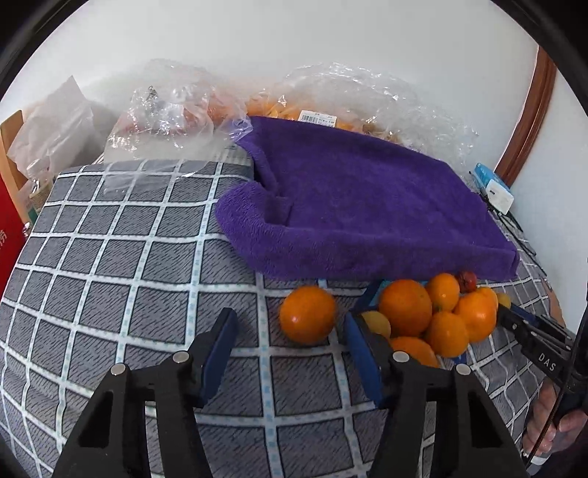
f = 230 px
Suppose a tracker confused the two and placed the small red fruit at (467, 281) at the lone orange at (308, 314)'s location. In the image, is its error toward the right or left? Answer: Left.
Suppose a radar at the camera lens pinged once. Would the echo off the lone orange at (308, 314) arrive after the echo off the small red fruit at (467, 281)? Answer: No.
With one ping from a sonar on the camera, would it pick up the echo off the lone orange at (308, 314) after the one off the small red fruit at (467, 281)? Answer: No.
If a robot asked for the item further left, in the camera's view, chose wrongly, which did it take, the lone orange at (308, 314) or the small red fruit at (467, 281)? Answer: The small red fruit.
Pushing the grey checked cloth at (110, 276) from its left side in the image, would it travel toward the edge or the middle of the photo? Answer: The middle.
